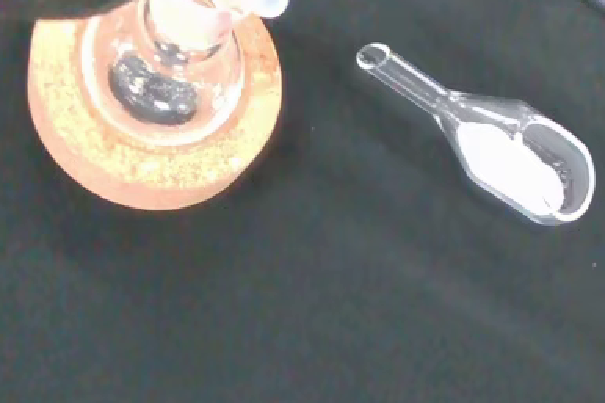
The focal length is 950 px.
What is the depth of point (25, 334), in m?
0.307
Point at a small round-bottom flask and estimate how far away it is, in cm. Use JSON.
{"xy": [154, 96], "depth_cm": 30.1}
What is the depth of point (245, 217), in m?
0.340
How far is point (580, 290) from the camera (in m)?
0.390
